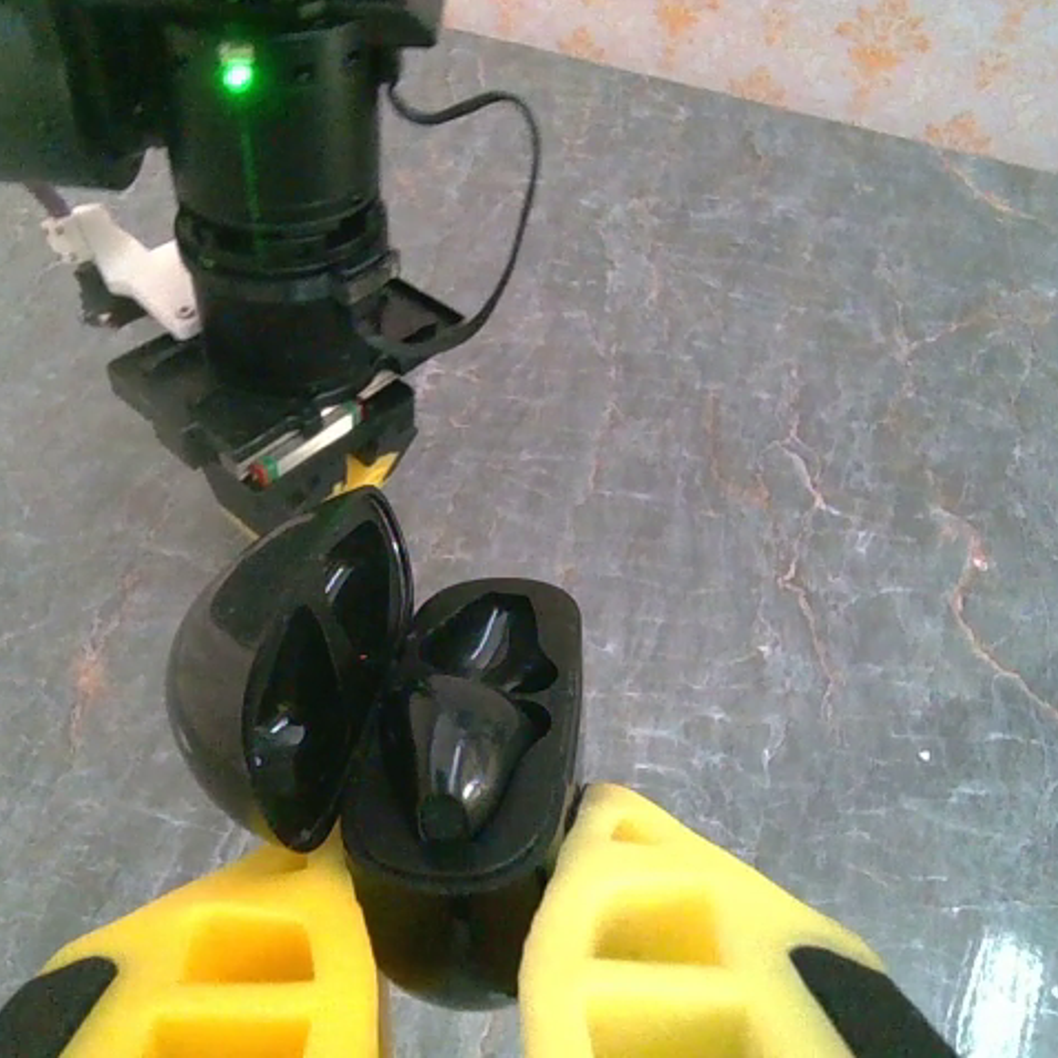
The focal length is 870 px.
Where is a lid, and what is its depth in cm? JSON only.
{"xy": [284, 649], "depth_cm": 7.8}
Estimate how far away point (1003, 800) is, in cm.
29.6
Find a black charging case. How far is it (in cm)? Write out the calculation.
Location: (328, 704)
Edges: (183, 626), (564, 833)
Apparent size = √((564 − 183)² + (833 − 626)²) = 434 px
Actual size ≈ 3.9 cm
Distance = focal length × actual size / apparent size = 870 × 3.9 / 434 = 7.8 cm
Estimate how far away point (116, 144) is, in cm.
21.7
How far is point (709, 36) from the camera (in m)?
0.632
